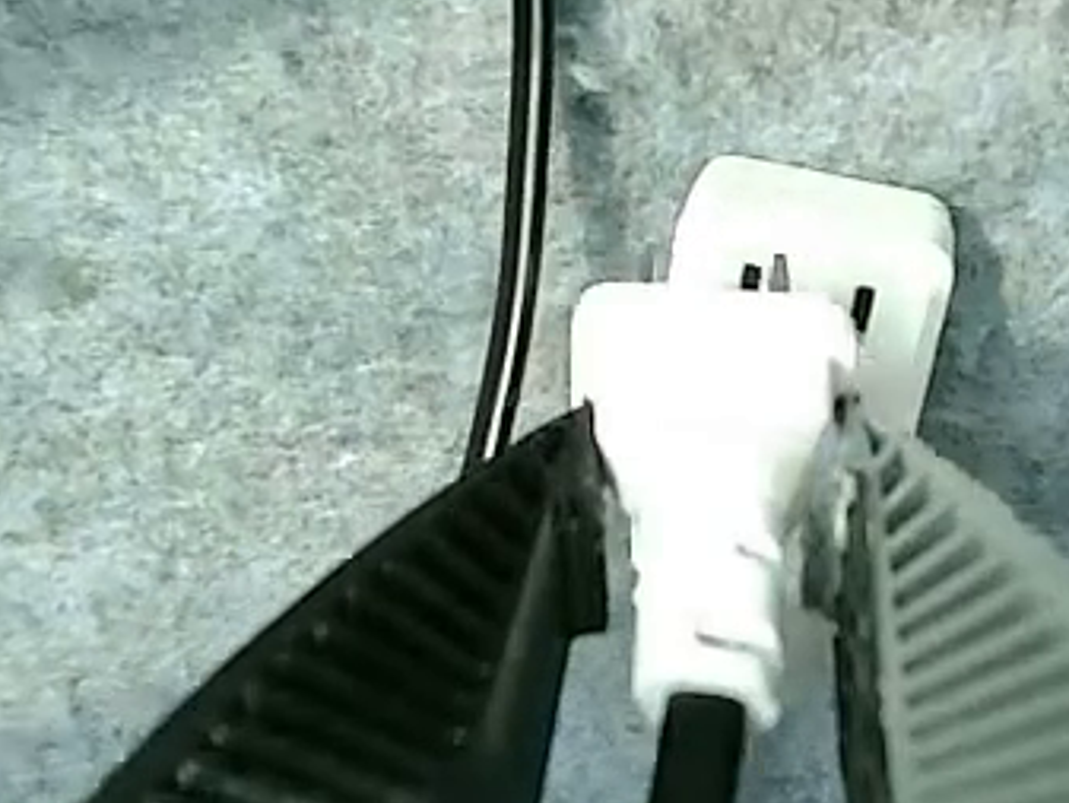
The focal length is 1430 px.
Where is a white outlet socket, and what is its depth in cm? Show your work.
Pixel: (823, 242)
Edge pixels: (675, 251), (942, 318)
Apparent size = √((942 - 675)² + (318 - 251)²) = 275 px
Physical size ≈ 3.1 cm
Depth = focal length × physical size / apparent size = 1430 × 3.1 / 275 = 16.1 cm
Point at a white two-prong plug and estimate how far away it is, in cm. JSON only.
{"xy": [696, 477], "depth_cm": 12.5}
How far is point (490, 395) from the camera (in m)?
0.172
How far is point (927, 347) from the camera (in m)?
0.159
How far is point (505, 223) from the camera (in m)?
0.166
